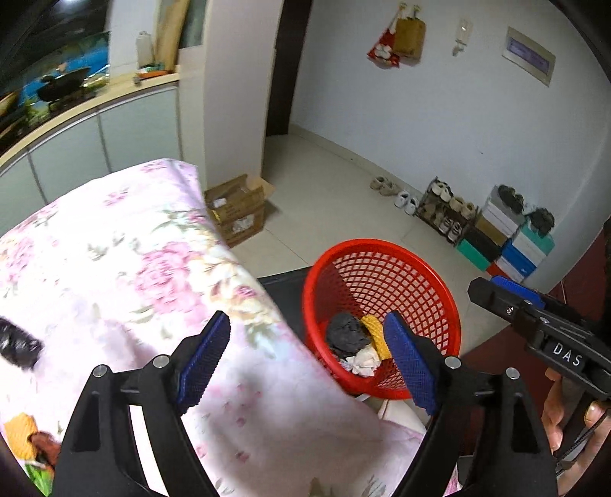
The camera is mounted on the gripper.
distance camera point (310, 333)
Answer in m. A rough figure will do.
About 0.2 m

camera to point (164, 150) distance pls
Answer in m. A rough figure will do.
About 0.9 m

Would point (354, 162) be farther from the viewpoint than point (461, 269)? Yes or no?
Yes

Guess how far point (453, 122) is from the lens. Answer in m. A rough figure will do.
About 1.2 m

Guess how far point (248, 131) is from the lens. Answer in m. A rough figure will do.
About 0.9 m

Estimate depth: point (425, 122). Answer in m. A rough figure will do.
About 1.4 m

